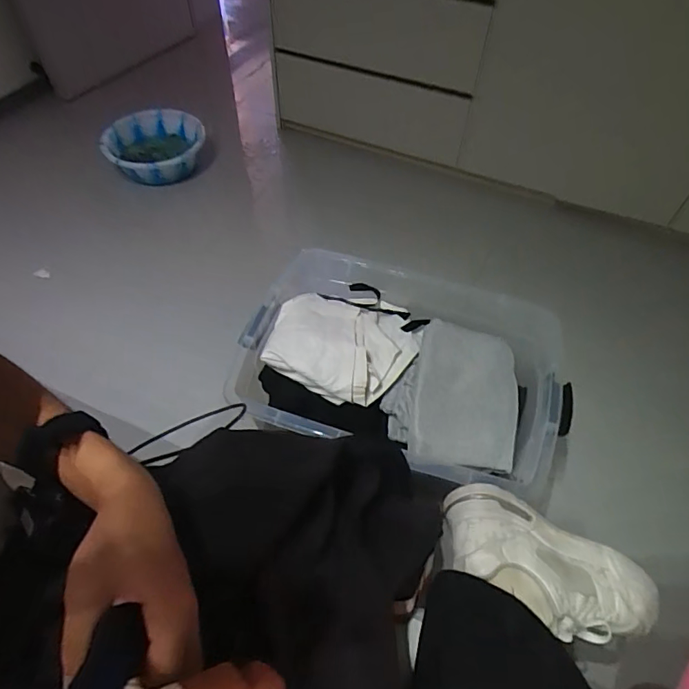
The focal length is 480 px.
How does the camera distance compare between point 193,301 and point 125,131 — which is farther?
point 193,301

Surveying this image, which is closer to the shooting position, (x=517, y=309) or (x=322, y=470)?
(x=322, y=470)

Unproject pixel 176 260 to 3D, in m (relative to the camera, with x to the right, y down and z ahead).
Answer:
(-0.771, -0.383, 2.201)

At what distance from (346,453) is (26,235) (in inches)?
84.12

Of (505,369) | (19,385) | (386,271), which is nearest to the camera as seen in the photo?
(19,385)

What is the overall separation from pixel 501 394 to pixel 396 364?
204 millimetres

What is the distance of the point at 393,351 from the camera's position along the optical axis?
93.8cm

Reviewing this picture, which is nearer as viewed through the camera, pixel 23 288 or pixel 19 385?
pixel 19 385

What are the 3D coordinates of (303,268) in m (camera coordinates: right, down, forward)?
(-0.089, -0.165, 1.039)

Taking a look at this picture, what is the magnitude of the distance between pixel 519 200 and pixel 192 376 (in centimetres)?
156.3

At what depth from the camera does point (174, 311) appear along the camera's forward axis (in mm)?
2230

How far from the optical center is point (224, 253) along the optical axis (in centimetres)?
217.7

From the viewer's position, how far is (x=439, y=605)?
0.488 m

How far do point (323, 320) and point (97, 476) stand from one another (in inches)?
24.92

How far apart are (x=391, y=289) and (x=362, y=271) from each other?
7.5 cm

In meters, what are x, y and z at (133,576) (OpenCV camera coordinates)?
(-0.125, 0.137, 0.284)

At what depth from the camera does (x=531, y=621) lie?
473 millimetres

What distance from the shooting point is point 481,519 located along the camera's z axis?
0.545 meters

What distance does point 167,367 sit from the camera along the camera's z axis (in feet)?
7.202

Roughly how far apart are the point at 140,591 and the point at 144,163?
4.699ft

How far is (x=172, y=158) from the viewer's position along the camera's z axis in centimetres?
149.2

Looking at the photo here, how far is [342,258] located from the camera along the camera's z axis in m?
1.014

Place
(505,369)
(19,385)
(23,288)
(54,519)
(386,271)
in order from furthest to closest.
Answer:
(23,288) → (386,271) → (505,369) → (19,385) → (54,519)
